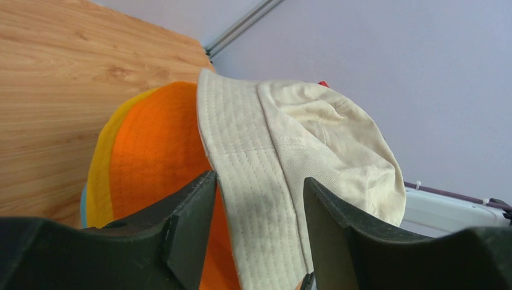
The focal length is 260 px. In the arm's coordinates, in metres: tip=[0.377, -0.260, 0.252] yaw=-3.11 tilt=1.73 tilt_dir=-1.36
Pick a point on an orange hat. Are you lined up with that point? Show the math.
Orange hat: pixel (150, 158)
Where the gripper would land, going straight down: (248, 186)
Offset right in the picture: about -0.040 m
Offset up in the picture: about 0.036 m
Picture right, in the arm's axes = (cos(yaw), sin(yaw)) = (cos(-3.11), sin(-3.11)) = (-1.000, -0.032)
Picture up, in the arm's axes = (-sin(yaw), cos(yaw)) = (0.032, -1.000)
Move = offset right * picture right + offset up * picture up = -0.040 * (-1.000, -0.032) + 0.036 * (0.032, -1.000) = (0.041, -0.035) m
New position = tip + move = (0.377, -0.260) + (0.041, -0.035) = (0.418, -0.295) m
Length of the move = sqrt(0.041^2 + (-0.035)^2) = 0.054 m
Lined up (within 0.02 m)? 0.054 >= 0.02, so no
